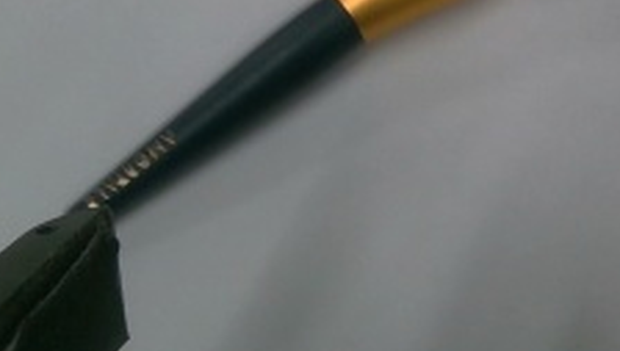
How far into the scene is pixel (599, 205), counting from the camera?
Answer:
Around 6.1 in.
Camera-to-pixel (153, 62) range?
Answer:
Depth: 6.9 in.
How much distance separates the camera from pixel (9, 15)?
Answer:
Maybe 7.2 in.
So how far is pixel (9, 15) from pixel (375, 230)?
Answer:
5.0 in
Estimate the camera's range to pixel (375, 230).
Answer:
6.4 in from the camera.
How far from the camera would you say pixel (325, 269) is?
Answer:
Maybe 6.4 in.
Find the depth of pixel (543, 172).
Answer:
Looks like 6.3 in.
